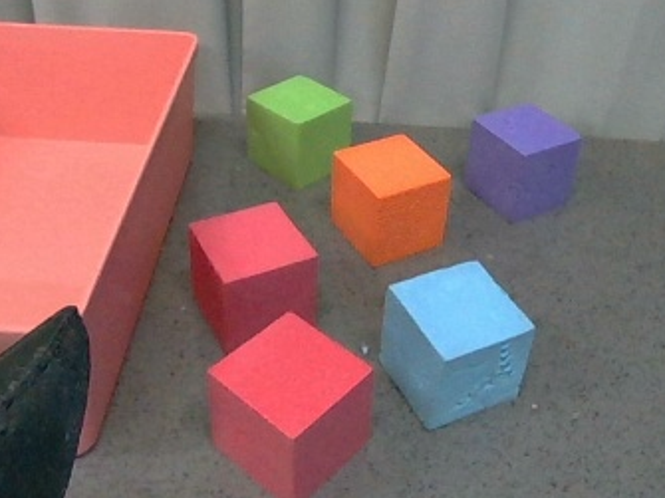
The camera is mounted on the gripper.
**Quick sanity check: pixel (600, 124) more than 200cm out from the camera?**
No.

**For my depth test, please say which of pixel (221, 62) and pixel (106, 294) is the farther object.**
Pixel (221, 62) is the farther one.

**For this image, determine the depth of pixel (413, 298). Measure in centimetres. No need to be exact.**
I'd say 44cm.

**How far is pixel (600, 124) located from pixel (106, 294)? Measure in centimetres. No need to be exact.**
Roughly 49cm in a straight line.

**Pixel (187, 459) is how far from the camera? Measure in centimetres. No need to be exact.**
It's roughly 42cm from the lens.

**Distance from camera: which is greater, pixel (304, 346) or pixel (588, 383)?**
I'd go with pixel (588, 383).

**What's the straight distance from pixel (588, 383) over to pixel (187, 459)? Measure in centimetres. No need to be exact.**
They're about 24cm apart.

**Can you estimate how far pixel (413, 298) is from pixel (304, 346)? Measure in centimetres. No need to be exact.**
Best guess: 7cm.

